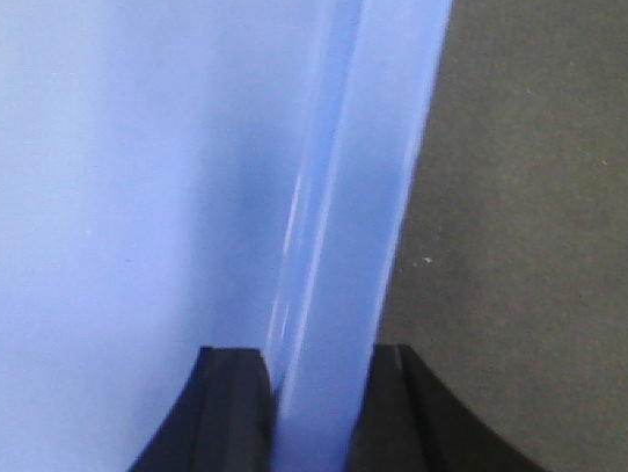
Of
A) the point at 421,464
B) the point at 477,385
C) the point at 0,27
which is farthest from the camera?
the point at 477,385

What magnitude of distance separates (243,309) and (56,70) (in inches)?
3.44

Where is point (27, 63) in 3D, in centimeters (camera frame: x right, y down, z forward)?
(-8.1, -4.9, 16.1)

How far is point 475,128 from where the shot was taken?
0.896ft

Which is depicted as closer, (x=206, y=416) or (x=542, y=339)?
(x=206, y=416)

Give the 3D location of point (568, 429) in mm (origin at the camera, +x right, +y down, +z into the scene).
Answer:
(124, 95, 286)

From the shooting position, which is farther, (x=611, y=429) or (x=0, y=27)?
(x=611, y=429)

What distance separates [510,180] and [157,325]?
0.633 feet

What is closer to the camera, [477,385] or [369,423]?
[369,423]

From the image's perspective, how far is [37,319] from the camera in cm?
17.0

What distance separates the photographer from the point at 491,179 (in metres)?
0.285

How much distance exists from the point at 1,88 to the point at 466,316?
0.696 feet

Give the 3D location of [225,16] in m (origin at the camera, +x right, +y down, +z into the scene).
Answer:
(-0.026, -0.063, 0.165)

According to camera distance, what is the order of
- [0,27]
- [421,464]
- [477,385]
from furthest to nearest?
[477,385] → [0,27] → [421,464]

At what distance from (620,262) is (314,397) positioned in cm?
24.5

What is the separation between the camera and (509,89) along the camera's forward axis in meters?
0.281

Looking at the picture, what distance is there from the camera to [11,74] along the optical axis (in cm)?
16.1

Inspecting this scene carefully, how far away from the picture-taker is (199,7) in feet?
0.539

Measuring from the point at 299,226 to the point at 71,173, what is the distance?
0.068 metres

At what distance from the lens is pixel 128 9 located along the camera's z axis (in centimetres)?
16.2

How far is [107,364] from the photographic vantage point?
0.173 m

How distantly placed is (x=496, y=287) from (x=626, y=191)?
8.1 cm

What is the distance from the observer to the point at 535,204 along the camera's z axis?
0.928 ft
